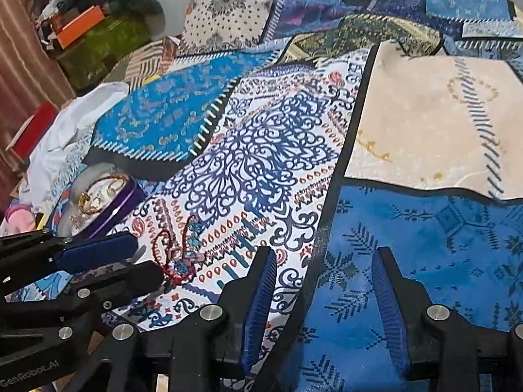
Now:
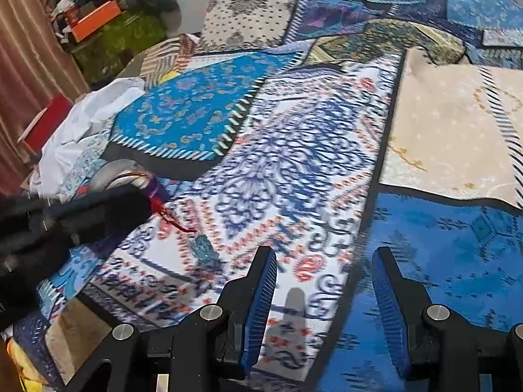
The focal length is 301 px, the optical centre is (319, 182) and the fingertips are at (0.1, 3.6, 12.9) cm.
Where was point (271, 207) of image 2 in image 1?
[236, 203]
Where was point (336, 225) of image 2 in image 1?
[298, 219]
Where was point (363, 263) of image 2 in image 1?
[325, 257]
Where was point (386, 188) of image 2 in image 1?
[350, 181]
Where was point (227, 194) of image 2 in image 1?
[195, 192]
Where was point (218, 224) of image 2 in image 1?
[186, 222]
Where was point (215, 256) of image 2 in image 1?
[183, 253]
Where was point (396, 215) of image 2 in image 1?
[358, 208]
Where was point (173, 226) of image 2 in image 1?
[145, 225]
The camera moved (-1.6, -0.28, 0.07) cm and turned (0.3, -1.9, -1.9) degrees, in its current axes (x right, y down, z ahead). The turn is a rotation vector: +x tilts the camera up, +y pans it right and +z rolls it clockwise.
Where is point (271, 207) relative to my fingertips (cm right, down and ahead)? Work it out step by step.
Match in image 1: (236, 203)
Lens distortion: too large to triangulate
Depth by eye ≈ 18.1 cm
Right of the camera = (x - centre x) * depth / focal length = (271 - 319) * 18.1 / 301 = -2.9 cm
Down from the camera = (y - centre y) * depth / focal length = (207 - 182) * 18.1 / 301 = 1.5 cm
Offset = (right, down, depth) - fingertips = (-2.9, 1.5, 18.1) - (0.1, 3.6, 12.9) = (-3.0, -2.1, 5.2) cm
Between the fingers? no
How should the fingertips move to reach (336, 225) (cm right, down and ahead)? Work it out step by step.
Match in image 1: (298, 219)
Lens distortion: small
With the camera's turn undone = (298, 219) rotated by (-0.3, 1.9, 1.9) degrees = (307, 220)
Shift in x = 307 - 336 = -29 px
Pixels from centre = 307 - 319 = -12 px
Depth = (focal length * move right - pixels from centre * move ahead) / shift = (301 * (-1.6) - (-12) * 0.07) / (-29) = (-481.6 - (-0.84)) / (-29) = -480.76 / (-29) = 16.6 cm
Right of the camera = (x - centre x) * depth / focal length = (336 - 319) * 16.6 / 301 = 0.9 cm
Down from the camera = (y - centre y) * depth / focal length = (225 - 182) * 16.6 / 301 = 2.4 cm
Offset = (right, down, depth) - fingertips = (0.9, 2.4, 16.6) - (0.1, 3.6, 12.9) = (0.8, -1.2, 3.7) cm
Between the fingers? no
